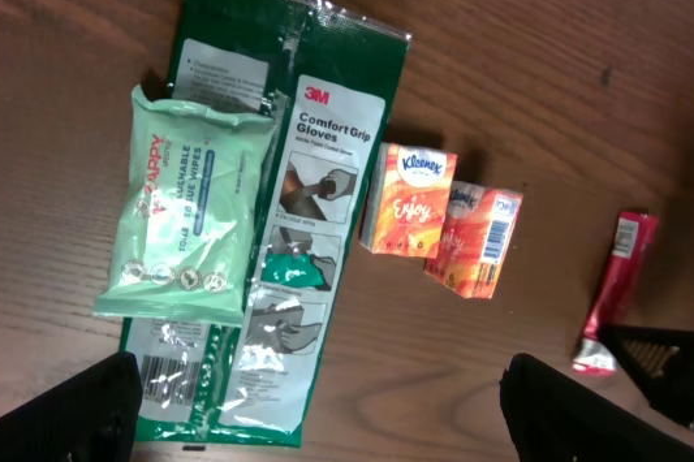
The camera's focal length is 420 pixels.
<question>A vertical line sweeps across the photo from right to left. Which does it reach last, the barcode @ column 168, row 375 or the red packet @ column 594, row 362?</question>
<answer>The barcode</answer>
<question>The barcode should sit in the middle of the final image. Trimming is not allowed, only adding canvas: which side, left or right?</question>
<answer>Left</answer>
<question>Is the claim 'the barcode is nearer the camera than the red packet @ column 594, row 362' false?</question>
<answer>No</answer>
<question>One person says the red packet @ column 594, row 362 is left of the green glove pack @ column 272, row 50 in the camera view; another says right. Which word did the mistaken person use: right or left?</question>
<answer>Left</answer>
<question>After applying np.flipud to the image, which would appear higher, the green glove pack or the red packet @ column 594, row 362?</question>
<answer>The red packet</answer>
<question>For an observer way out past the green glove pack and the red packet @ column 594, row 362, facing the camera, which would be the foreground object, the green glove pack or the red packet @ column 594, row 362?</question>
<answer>The red packet</answer>
